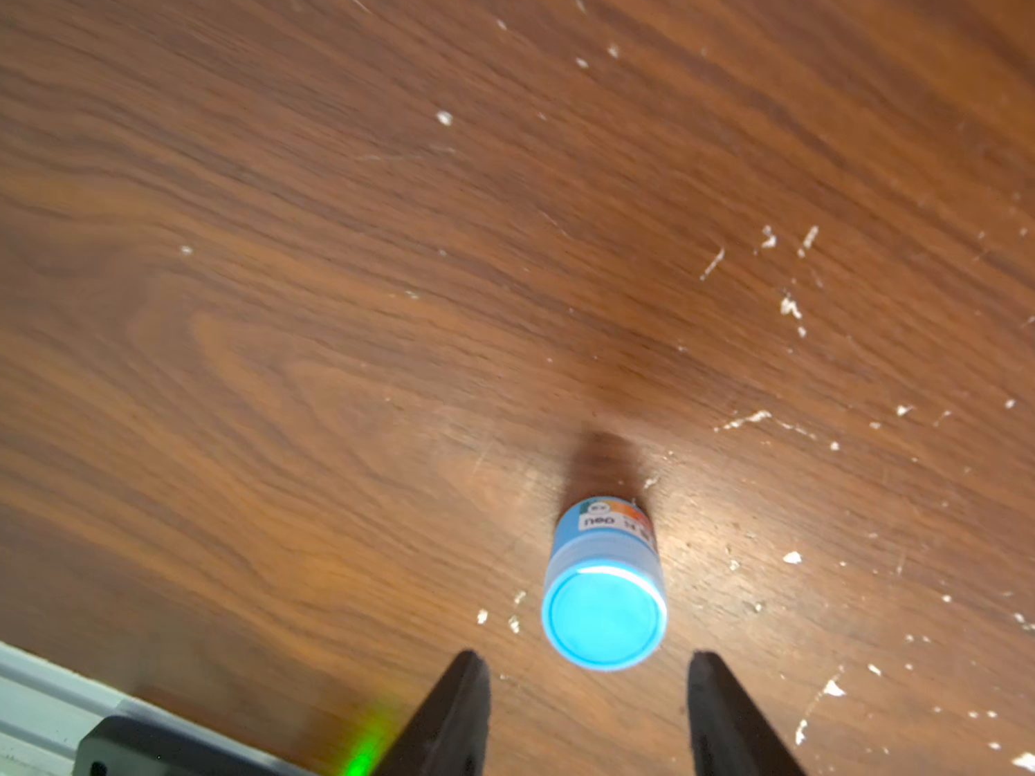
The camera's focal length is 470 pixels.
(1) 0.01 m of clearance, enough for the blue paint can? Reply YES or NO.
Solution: NO
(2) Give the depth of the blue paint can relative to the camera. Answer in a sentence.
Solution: From the lens, the blue paint can is about 0.122 m away.
